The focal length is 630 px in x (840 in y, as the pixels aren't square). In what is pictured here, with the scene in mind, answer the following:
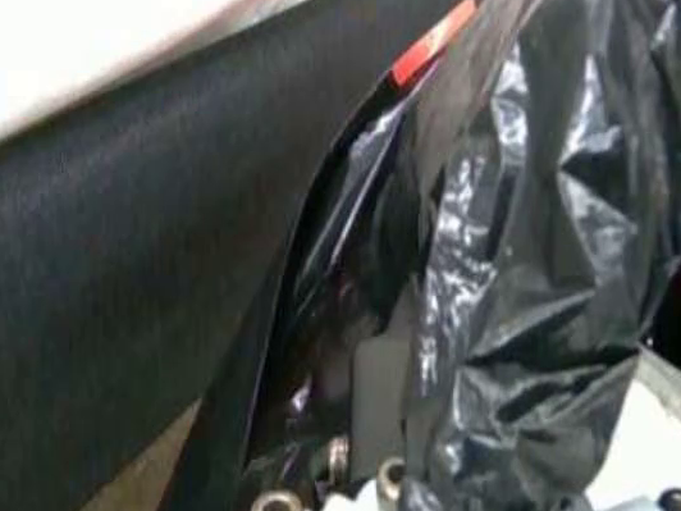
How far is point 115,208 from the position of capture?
24.1 cm

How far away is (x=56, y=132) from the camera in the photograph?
0.216 m

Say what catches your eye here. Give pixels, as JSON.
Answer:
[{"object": "bag", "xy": [544, 249]}]

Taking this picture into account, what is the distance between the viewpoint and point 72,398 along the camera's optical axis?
259 mm

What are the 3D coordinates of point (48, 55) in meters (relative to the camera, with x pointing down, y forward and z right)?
(-0.042, 0.184, -0.082)

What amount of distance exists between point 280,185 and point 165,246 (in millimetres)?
68

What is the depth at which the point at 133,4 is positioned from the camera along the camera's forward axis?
200 mm

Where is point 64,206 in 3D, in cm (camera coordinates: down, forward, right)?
(-1.2, 22.3, -9.5)

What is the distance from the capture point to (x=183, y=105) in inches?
10.01

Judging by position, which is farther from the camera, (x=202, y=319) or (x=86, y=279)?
(x=202, y=319)

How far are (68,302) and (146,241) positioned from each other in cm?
3.5

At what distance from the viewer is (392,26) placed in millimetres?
344

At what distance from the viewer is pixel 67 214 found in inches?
8.86

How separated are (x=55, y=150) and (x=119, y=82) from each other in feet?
0.092

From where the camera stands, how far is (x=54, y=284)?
231mm
